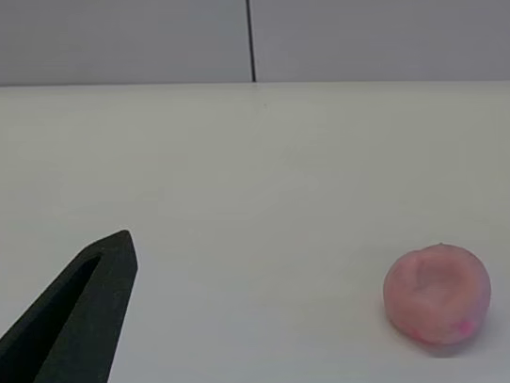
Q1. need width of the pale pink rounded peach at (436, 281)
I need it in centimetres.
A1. About 5.8 centimetres across.

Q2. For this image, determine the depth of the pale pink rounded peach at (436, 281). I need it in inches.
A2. I'd say 13.3 inches.

